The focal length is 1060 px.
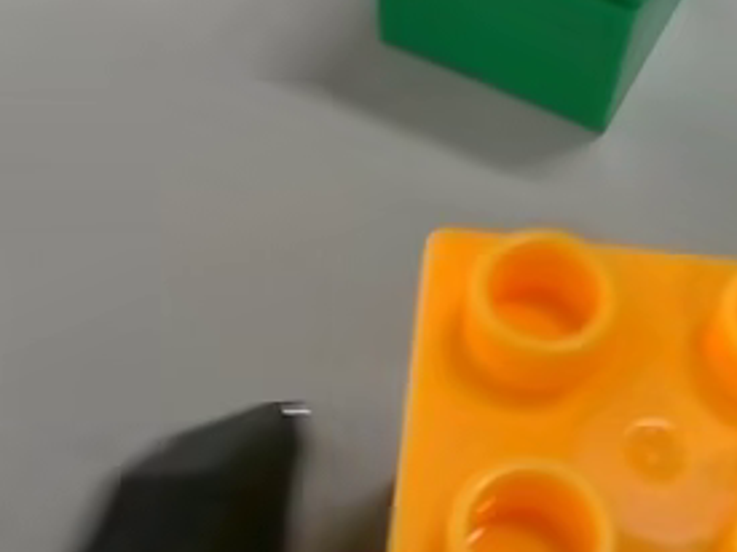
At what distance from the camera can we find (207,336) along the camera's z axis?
0.113 m

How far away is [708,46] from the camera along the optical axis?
141 mm

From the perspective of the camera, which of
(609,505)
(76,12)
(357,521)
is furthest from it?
(76,12)

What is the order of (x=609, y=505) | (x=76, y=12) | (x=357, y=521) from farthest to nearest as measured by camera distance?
(x=76, y=12) → (x=357, y=521) → (x=609, y=505)

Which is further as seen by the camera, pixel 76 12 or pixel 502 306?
pixel 76 12

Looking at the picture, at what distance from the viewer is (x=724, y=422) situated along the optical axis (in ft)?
0.243

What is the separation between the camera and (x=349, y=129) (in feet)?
0.429

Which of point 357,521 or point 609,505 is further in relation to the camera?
point 357,521

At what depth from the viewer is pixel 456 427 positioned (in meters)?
0.075

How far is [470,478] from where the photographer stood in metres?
0.068

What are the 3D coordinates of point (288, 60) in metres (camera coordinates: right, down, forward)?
(-0.010, -0.027, 0.137)

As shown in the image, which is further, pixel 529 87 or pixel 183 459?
pixel 529 87

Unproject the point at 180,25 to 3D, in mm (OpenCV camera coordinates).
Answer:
(-23, -31, 140)

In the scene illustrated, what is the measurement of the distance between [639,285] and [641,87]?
0.062m

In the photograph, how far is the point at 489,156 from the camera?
0.128m

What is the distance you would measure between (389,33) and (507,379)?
0.071 metres

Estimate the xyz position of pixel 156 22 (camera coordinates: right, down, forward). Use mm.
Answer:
(-26, -31, 140)

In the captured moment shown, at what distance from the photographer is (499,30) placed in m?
0.125

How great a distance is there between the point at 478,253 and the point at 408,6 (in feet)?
0.185

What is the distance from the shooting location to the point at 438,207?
4.88 inches

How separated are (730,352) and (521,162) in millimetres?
58

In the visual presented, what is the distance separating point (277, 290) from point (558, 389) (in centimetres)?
4.8

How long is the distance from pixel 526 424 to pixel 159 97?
7.6 cm
